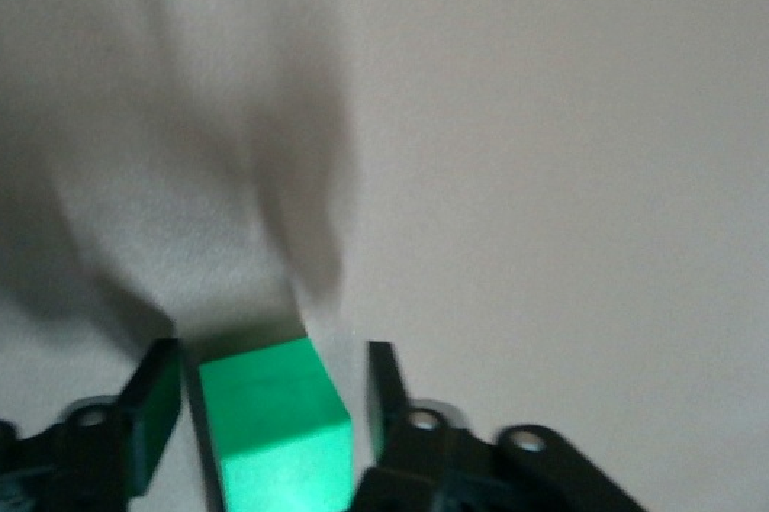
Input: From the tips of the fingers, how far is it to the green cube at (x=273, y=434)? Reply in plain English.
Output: Measured at the fingertips, my distance to the green cube at (x=273, y=434) is 0.029 meters.
